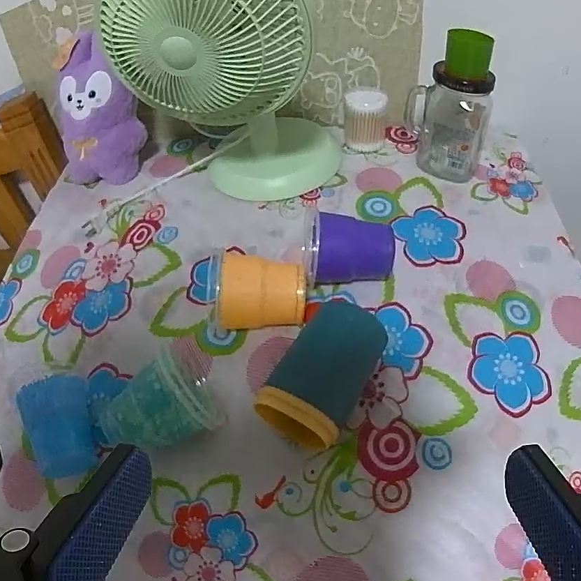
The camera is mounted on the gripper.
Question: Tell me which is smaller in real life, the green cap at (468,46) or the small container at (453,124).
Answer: The green cap

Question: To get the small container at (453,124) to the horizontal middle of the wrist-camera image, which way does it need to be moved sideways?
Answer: Left

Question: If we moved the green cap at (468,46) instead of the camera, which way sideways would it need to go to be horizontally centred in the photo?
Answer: Left

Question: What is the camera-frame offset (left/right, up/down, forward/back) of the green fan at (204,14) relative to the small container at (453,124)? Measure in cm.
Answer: 23.9 centimeters left / 1.6 centimeters up / 17.3 centimeters back

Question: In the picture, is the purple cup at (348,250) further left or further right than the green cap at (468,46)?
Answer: Left

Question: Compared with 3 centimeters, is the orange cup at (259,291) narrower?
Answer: No

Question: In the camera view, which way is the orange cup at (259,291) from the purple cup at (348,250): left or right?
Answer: Left

